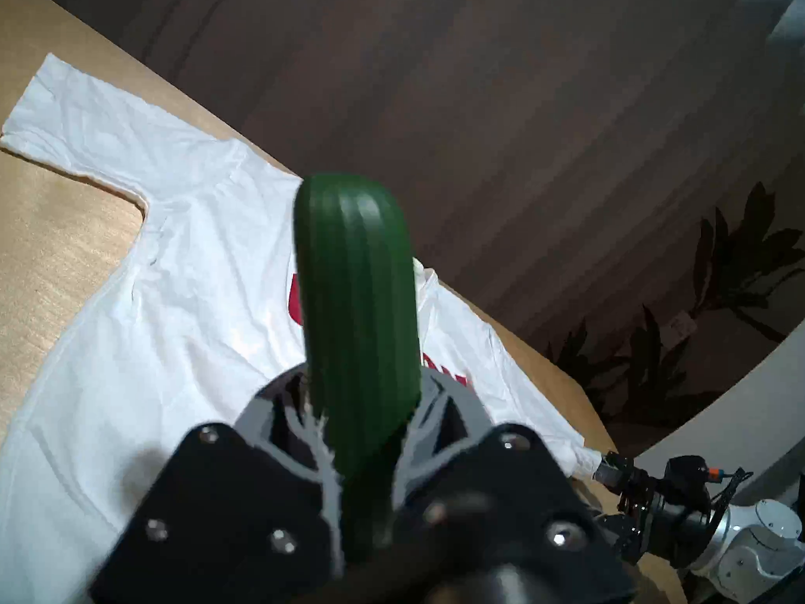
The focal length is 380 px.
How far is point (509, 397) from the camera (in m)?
0.453
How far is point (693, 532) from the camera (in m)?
0.277
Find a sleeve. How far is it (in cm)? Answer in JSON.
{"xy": [75, 123], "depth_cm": 26.0}
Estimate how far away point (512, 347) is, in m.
0.622
